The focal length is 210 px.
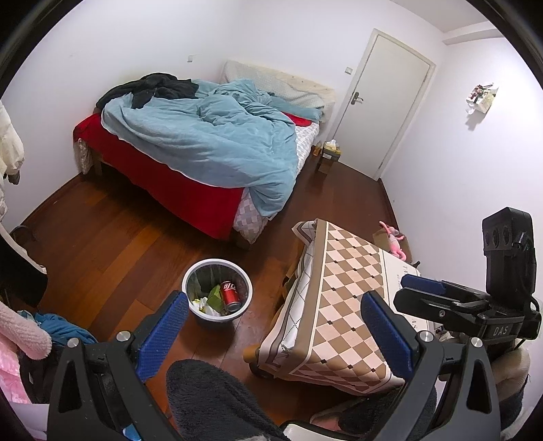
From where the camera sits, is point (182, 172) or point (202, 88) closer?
point (182, 172)

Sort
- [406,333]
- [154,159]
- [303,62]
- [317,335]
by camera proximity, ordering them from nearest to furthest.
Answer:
[406,333] < [317,335] < [154,159] < [303,62]

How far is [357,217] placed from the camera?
1859mm

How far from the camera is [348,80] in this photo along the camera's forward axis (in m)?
2.104

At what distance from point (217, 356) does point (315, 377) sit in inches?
17.74

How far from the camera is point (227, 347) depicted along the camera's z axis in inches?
30.26

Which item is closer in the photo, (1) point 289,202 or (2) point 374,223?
(1) point 289,202

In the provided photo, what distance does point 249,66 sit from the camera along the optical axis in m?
2.244

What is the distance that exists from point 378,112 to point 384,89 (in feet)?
1.148

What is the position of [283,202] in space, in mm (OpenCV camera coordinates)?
(49, -76, 867)

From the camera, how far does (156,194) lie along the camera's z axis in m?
1.059

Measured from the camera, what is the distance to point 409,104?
202.7 centimetres

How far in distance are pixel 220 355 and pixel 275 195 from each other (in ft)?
2.345

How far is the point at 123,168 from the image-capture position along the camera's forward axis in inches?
40.63

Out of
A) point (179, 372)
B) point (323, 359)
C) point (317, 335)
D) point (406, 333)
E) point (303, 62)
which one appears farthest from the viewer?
point (303, 62)

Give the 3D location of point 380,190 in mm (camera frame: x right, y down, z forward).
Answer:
(1497, -430, 2587)

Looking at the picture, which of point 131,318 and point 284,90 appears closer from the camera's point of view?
point 131,318

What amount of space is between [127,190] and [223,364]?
1.294 meters

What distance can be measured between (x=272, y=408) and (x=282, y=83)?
3050 millimetres

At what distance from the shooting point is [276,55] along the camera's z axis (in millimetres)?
2123

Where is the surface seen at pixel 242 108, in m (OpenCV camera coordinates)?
(-0.194, -0.739, 1.234)

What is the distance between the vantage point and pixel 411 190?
1805 millimetres

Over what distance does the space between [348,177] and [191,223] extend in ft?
6.917
